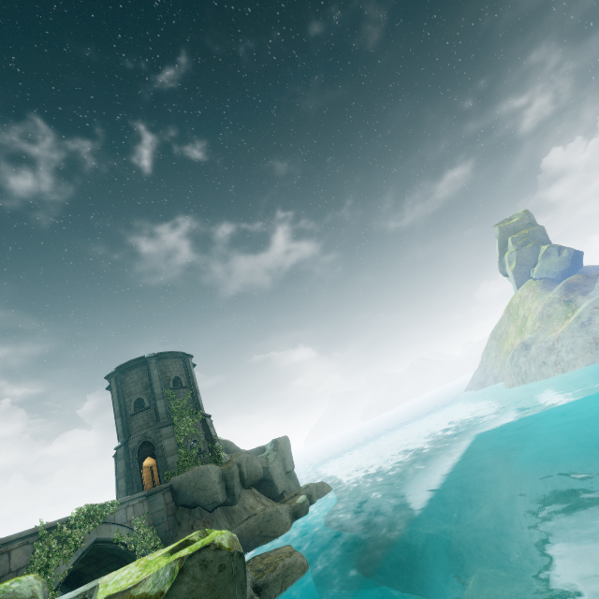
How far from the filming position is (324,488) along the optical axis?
23.2m

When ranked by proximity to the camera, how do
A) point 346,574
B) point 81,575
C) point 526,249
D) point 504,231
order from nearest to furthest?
1. point 81,575
2. point 346,574
3. point 526,249
4. point 504,231

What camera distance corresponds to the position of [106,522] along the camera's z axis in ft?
44.5

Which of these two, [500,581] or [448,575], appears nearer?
[500,581]

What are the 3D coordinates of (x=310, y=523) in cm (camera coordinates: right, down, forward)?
(69, 1437, 1920)

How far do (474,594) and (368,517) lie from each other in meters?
29.8

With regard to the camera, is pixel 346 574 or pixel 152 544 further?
pixel 346 574

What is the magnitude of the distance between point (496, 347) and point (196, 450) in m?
54.5

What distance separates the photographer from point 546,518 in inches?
774

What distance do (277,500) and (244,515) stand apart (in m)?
4.36

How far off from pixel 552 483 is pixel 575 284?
25.8m

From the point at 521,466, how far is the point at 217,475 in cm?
2275

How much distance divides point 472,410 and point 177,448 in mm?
46392

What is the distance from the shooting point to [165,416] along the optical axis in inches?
881

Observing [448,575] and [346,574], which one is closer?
[346,574]

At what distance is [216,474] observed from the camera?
64.7 feet

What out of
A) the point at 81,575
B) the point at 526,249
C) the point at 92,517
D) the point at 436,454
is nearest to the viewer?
the point at 92,517

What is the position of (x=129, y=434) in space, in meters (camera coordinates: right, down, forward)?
(-12.52, 9.97, 22.08)

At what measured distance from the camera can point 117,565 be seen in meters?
14.8

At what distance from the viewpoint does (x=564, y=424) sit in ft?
74.8

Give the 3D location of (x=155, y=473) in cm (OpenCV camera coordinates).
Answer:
(-1206, 1457, 2514)

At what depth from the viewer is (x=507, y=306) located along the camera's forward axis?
56.3 meters

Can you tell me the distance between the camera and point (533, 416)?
1128 inches
